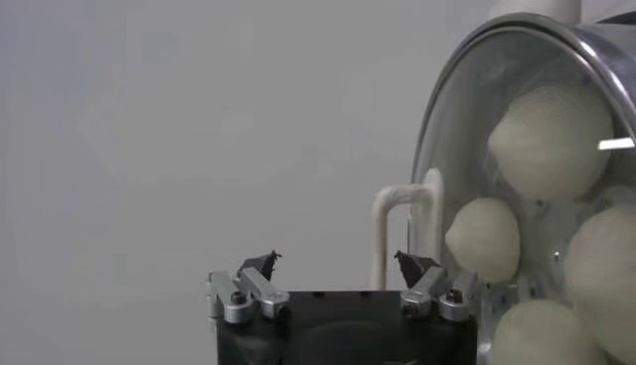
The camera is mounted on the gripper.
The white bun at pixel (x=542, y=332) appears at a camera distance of 205 mm.
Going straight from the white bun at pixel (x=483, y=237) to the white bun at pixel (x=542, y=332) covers 88 mm.
